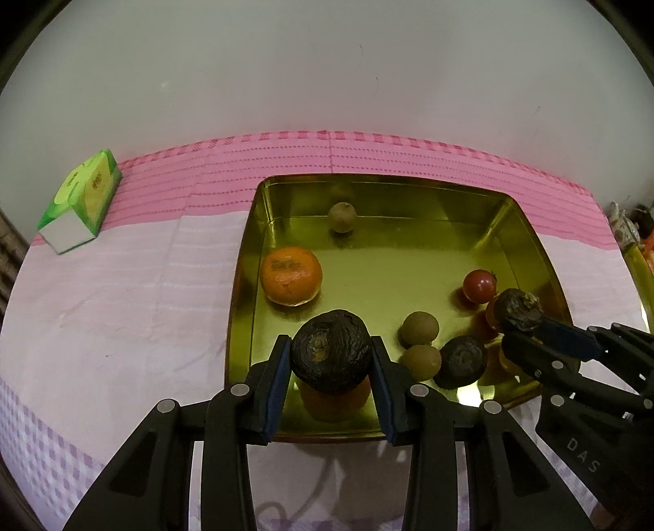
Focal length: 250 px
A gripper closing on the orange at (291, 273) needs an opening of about 4.1 centimeters.
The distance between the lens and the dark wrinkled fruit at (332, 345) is 10.3 centimeters.
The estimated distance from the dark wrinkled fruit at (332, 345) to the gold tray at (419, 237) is 15.5 centimeters.
